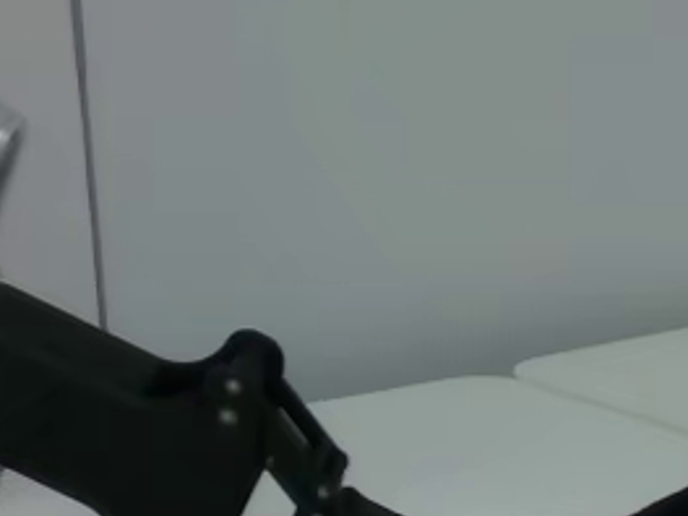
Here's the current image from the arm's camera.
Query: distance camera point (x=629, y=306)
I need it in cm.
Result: Roughly 98 cm
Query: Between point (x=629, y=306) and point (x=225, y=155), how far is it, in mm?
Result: Roughly 285 mm
